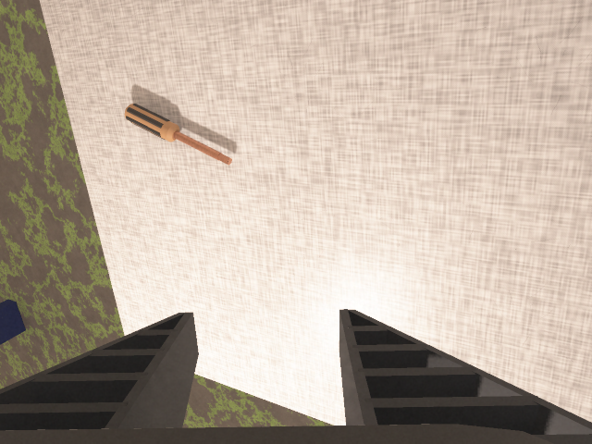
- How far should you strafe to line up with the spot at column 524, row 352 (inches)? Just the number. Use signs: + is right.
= +6.2
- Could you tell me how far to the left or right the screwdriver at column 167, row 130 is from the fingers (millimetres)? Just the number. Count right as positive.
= -99
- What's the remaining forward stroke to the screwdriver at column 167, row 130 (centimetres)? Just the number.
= 27.8
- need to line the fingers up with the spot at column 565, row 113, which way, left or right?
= right
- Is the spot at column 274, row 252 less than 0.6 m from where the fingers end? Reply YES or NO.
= YES
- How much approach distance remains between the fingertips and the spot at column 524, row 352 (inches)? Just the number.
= 6.2
